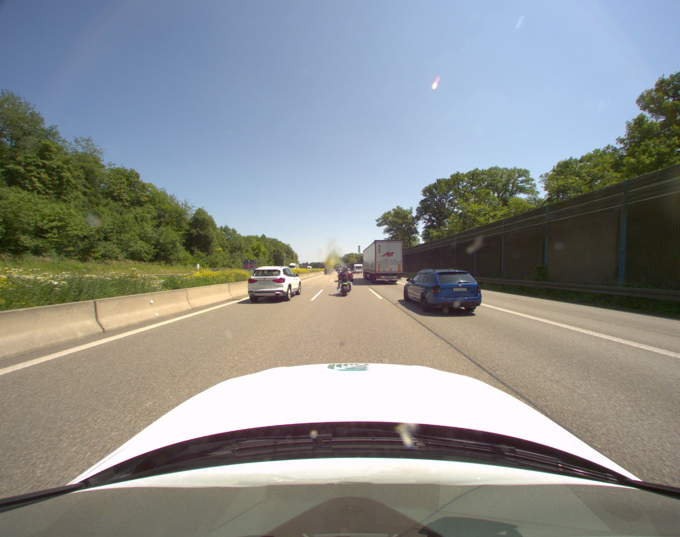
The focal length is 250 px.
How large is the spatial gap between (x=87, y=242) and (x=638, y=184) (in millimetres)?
49512

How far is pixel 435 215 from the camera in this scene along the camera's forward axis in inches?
2984

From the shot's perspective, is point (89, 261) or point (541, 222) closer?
point (541, 222)

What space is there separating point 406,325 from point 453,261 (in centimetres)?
2281

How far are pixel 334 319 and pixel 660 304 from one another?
11.0 metres

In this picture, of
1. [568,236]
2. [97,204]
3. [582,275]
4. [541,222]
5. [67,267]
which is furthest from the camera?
[97,204]

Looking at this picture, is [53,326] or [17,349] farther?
[53,326]

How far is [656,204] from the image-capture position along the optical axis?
9.49 metres

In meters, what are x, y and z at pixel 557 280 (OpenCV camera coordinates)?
(11.60, 0.74, 13.87)

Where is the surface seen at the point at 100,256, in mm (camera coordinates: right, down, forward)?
(-33119, -1375, 34468)

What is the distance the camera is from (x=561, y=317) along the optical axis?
24.5 ft

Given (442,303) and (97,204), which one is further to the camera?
(97,204)

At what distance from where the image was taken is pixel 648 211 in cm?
973

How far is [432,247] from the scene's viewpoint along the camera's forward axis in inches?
1329

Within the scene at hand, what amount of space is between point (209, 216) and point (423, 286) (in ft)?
219

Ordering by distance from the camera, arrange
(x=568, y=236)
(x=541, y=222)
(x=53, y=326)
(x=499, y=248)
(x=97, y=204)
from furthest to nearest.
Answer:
1. (x=97, y=204)
2. (x=499, y=248)
3. (x=541, y=222)
4. (x=568, y=236)
5. (x=53, y=326)

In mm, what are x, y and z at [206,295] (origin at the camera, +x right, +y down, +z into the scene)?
(-6038, 1204, 11072)

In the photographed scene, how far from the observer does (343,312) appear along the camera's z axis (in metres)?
8.74

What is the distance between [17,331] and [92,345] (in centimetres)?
110

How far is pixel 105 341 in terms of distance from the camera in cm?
557

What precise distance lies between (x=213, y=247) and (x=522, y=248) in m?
65.8

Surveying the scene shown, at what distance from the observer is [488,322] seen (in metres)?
6.91

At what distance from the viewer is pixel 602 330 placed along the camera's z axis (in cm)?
599
